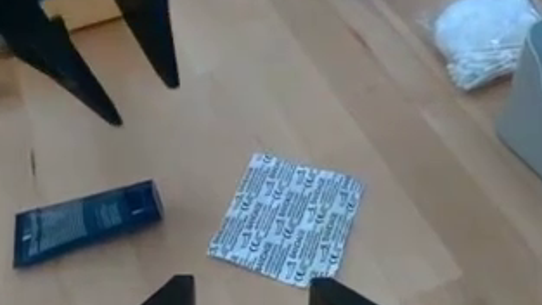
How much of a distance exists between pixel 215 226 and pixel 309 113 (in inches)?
4.89

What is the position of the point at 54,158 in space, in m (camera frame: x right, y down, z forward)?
(-0.163, 0.004, 0.409)

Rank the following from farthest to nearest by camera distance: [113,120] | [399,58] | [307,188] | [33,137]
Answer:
[399,58] > [33,137] > [307,188] > [113,120]

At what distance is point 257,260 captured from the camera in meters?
0.357

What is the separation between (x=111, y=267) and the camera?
351mm

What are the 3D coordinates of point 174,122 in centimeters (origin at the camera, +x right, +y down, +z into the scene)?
(-7.6, -2.3, 43.5)

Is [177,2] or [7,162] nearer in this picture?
[7,162]

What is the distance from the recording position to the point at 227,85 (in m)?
0.461

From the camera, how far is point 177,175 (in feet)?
1.314

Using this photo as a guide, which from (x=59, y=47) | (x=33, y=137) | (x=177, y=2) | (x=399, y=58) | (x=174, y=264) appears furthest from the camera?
(x=177, y=2)

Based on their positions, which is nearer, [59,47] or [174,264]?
[59,47]

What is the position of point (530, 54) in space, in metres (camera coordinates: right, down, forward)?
(0.159, -0.059, 0.374)

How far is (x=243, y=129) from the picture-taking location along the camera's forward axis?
1.417 ft

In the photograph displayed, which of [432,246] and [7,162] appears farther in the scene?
[7,162]

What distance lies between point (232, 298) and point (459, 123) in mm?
220

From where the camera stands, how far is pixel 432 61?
0.484 m

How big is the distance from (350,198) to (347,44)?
16.2cm

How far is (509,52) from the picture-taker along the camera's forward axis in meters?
0.456

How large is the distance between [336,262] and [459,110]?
0.555ft

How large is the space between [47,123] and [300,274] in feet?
0.766

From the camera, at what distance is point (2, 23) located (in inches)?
10.21

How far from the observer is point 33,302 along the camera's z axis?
332 mm

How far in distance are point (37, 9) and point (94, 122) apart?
6.71 inches
